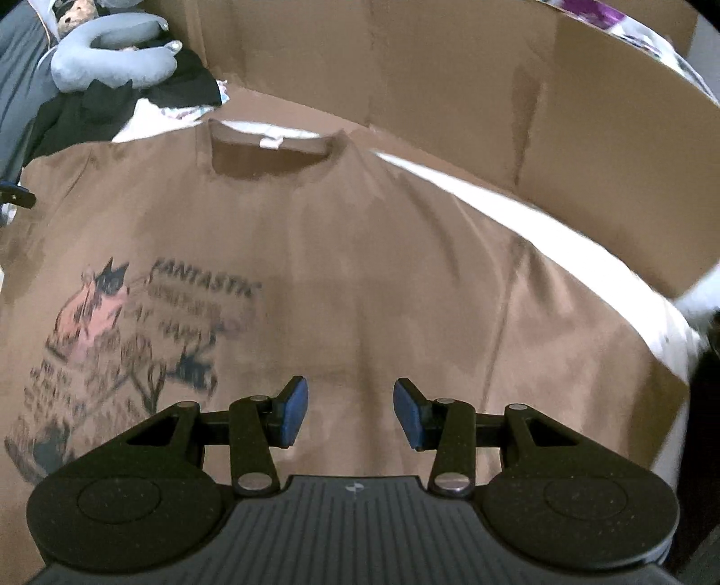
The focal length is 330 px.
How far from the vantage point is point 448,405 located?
0.318ft

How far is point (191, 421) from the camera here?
0.078 m

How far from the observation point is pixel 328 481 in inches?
2.32

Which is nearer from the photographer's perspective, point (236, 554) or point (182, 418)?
point (236, 554)

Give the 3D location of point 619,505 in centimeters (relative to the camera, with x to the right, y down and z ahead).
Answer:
(4.8, 3.7, 4.1)

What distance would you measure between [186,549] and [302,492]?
25 millimetres

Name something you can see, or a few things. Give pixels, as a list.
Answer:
- brown T-shirt (360, 252)
- white sheet (540, 216)

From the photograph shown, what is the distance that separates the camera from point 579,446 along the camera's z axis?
0.063 metres

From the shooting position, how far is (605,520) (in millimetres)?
38

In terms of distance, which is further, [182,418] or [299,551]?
[182,418]

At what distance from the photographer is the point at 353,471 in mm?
201

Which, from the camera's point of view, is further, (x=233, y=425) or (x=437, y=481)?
(x=233, y=425)

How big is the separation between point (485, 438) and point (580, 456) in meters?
0.034

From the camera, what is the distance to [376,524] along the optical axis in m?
0.048

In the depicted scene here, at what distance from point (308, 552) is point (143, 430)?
0.059 metres

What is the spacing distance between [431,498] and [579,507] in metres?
0.029

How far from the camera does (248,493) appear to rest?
2.11 inches

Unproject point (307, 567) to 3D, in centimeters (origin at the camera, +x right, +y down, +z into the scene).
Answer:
(-0.9, 3.8, 3.8)
